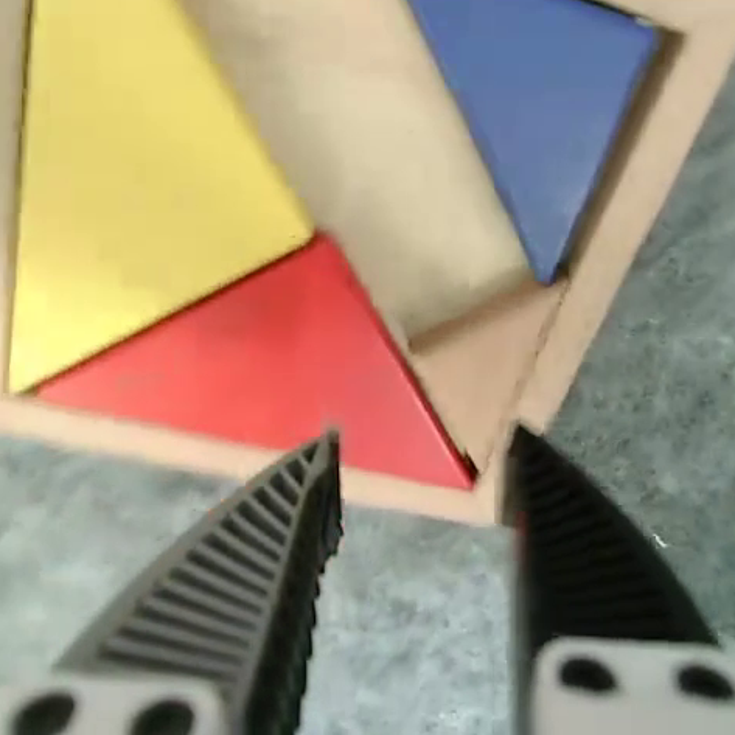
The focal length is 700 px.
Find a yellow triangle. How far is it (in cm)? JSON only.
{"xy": [156, 198], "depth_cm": 12.5}
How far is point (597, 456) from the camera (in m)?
0.17
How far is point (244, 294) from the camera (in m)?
0.14
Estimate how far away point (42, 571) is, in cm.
18.0
